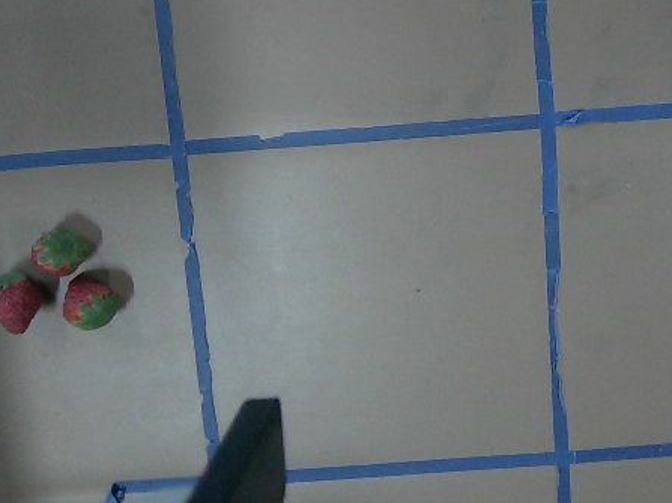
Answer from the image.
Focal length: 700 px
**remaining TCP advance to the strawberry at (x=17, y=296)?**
It's 28.0 cm.

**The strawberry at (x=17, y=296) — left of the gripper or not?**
yes

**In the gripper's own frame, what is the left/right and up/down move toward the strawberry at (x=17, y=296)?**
You'd move 28.6 cm left and 6.0 cm down.

